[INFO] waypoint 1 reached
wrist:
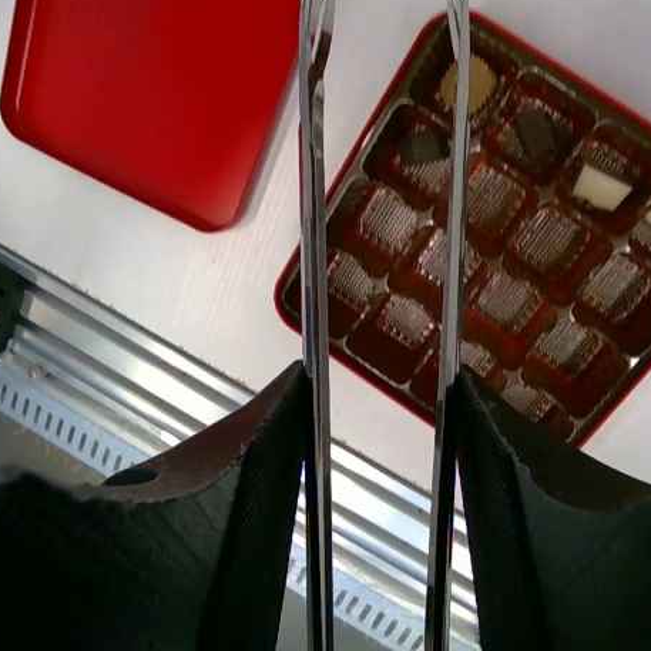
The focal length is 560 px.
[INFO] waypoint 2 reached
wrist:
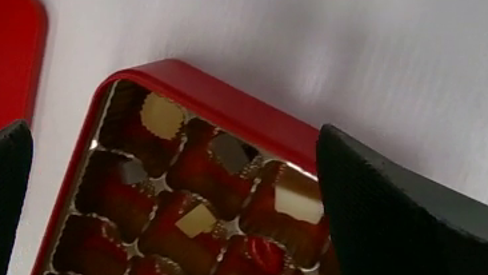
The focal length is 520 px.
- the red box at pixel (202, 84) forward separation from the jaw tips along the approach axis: 9.3 cm
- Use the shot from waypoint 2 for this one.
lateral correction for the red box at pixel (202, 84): right by 1.3 cm
